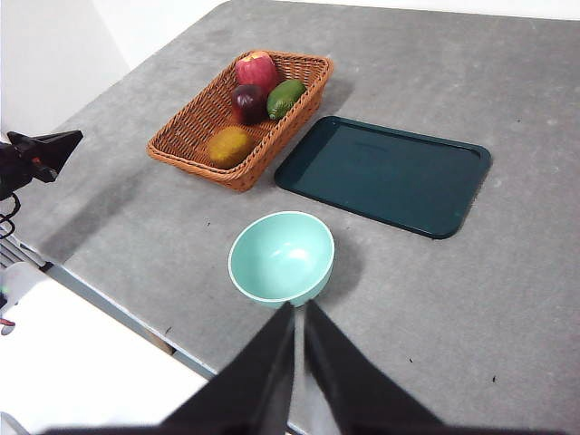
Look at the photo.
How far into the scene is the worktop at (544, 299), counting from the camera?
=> 41.2 cm
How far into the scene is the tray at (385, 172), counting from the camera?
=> 56.6 cm
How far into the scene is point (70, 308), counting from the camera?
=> 53.2 cm
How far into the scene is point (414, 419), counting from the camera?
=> 6.7 cm
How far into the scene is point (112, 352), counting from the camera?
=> 47.9 cm
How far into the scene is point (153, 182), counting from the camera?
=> 66.2 cm
